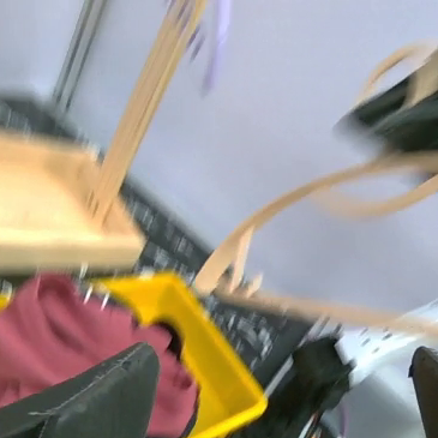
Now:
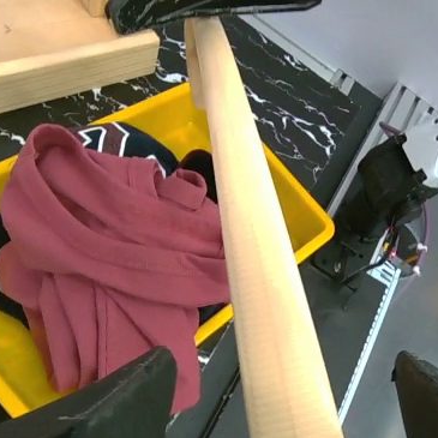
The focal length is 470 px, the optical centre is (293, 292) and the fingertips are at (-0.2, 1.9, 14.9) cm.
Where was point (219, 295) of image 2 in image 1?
[166, 426]
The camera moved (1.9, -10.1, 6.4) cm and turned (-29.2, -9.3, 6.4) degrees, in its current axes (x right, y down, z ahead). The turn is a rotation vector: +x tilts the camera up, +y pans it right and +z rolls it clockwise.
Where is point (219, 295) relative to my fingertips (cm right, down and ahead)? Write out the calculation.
Same point in image 1: (166, 426)
Lens distortion: small
Corrected for the turn = (166, 426) rotated by (29.2, 9.3, -6.4) degrees = (250, 189)
Shift in y = 189 − 295 = -106 px
Pixels from centre = 189 − 292 = -103 px
Depth = (focal length × move down − pixels from centre × move ahead) / shift = (470 × (-10.1) − (-103) × 6.4) / (-106) = (-4747 − (-659.2)) / (-106) = -4087.8 / (-106) = 38.6 cm
Right of the camera = (x − centre x) × depth / focal length = (219 − 293) × 38.6 / 470 = -6.1 cm
Down from the camera = (y − centre y) × depth / focal length = (295 − 292) × 38.6 / 470 = 0.2 cm
Offset = (right, down, depth) − fingertips = (-6.1, 0.2, 38.6) − (-0.2, 1.9, 14.9) = (-5.9, -1.7, 23.7) cm
Is that point where the fingertips would close? no
